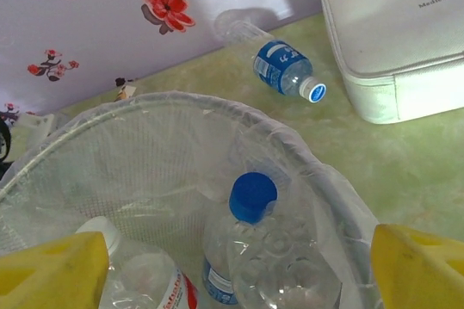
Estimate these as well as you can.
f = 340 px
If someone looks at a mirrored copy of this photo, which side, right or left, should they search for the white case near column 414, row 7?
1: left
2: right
1
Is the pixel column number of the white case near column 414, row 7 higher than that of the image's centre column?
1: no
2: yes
2
